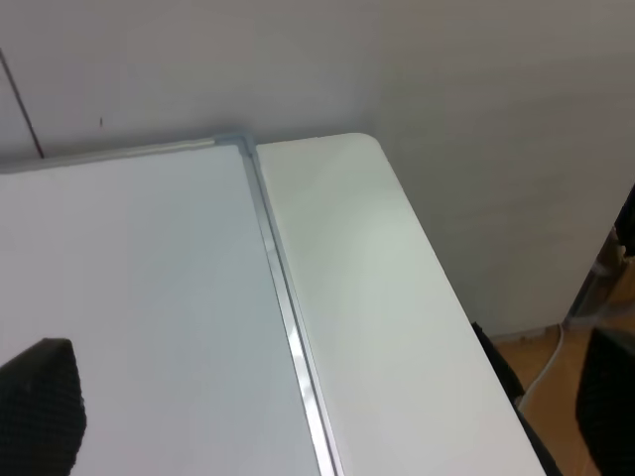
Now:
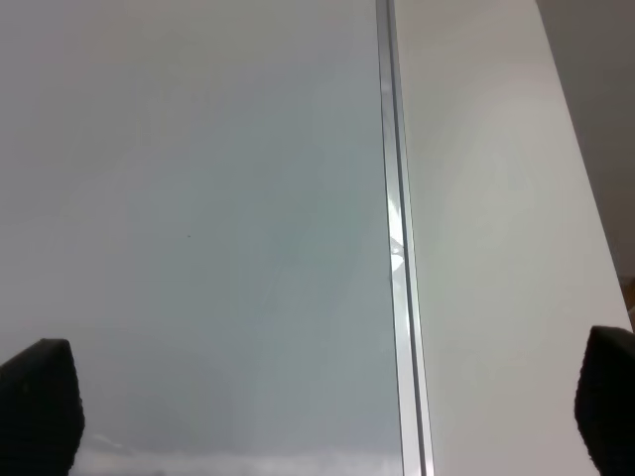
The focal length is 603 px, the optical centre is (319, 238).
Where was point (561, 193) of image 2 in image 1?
[423, 304]
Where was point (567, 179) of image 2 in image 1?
[425, 291]
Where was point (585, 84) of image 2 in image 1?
[434, 186]
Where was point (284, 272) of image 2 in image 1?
[203, 443]
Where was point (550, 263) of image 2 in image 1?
[426, 370]
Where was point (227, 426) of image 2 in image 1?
out of view
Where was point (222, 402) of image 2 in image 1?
out of view
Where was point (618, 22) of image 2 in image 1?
[443, 135]
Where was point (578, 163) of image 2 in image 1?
[432, 273]
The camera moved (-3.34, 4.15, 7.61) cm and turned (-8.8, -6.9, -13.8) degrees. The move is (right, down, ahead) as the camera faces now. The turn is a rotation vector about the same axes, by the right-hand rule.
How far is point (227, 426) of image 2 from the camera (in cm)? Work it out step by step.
Match in image 1: out of view, so can't triangulate
Estimated depth ≈ 34.3 cm
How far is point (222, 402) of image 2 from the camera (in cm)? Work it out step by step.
Match in image 1: out of view, so can't triangulate
Estimated depth ≈ 35.2 cm
